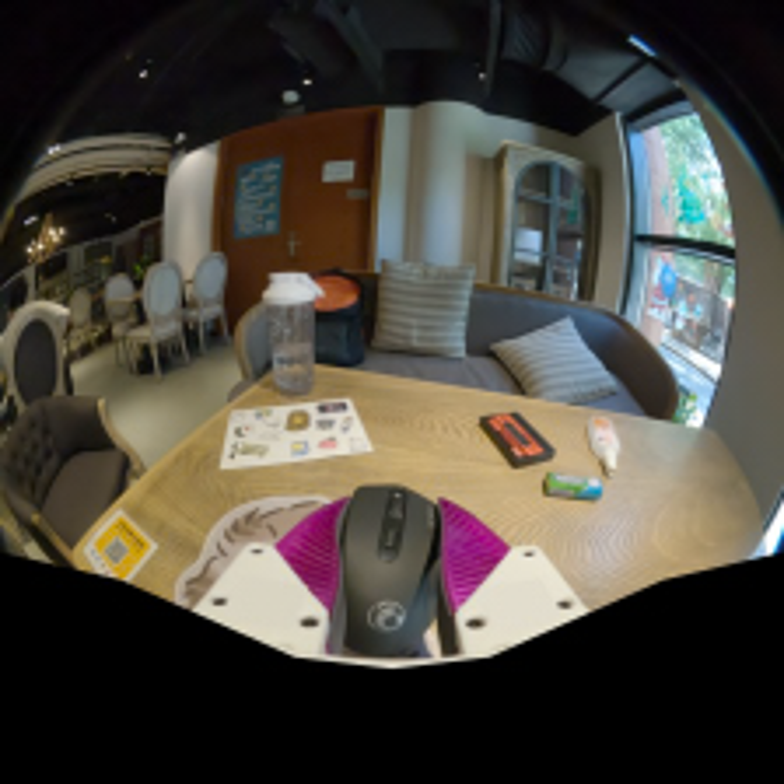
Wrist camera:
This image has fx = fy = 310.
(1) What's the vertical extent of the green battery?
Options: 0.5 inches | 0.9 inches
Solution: 0.9 inches
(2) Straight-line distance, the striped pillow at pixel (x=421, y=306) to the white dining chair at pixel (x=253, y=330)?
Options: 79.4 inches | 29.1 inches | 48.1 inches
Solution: 29.1 inches
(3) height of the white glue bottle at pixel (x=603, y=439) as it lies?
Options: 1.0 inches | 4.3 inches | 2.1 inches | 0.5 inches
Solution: 1.0 inches
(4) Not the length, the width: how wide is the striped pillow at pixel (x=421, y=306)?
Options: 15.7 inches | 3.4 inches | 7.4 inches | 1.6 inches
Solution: 15.7 inches
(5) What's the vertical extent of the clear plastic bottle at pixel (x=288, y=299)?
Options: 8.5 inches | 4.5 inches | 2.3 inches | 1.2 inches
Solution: 8.5 inches
